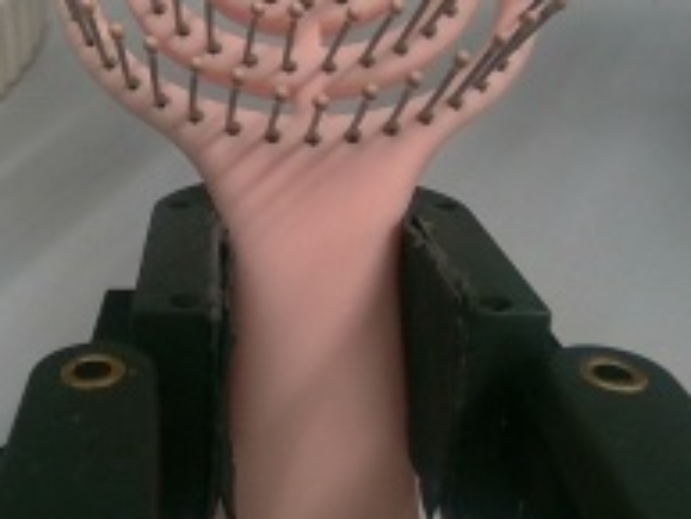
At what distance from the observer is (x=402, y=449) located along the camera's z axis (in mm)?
91

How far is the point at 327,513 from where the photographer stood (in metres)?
0.09

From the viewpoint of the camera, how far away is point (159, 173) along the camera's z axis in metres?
0.20

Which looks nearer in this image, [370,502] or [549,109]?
[370,502]

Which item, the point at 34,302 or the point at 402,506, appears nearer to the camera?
the point at 402,506

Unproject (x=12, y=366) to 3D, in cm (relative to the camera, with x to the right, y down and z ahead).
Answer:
(-7.3, 2.4, 16.4)

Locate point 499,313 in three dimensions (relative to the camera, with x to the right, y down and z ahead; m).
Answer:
(0.014, 0.005, 0.076)

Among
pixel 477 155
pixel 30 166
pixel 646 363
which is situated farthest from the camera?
pixel 477 155

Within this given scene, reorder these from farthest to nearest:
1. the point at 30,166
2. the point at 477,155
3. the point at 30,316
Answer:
the point at 477,155, the point at 30,166, the point at 30,316

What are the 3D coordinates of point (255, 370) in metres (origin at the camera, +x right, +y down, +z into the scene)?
(-0.010, 0.012, 0.088)

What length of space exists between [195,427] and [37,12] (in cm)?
17.0

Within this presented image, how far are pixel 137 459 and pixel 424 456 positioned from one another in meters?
0.04

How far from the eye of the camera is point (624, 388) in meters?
0.07

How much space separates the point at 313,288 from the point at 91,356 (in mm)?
26

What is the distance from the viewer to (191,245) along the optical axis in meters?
0.09

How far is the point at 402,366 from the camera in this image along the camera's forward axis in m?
0.09

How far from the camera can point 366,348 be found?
8.9cm

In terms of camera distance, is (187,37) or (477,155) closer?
(187,37)

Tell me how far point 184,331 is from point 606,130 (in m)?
0.20

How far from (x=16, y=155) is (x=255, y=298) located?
13.9 cm

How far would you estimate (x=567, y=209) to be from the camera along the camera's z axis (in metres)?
0.22

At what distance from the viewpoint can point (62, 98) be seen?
0.700 feet

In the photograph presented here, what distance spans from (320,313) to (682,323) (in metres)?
0.15
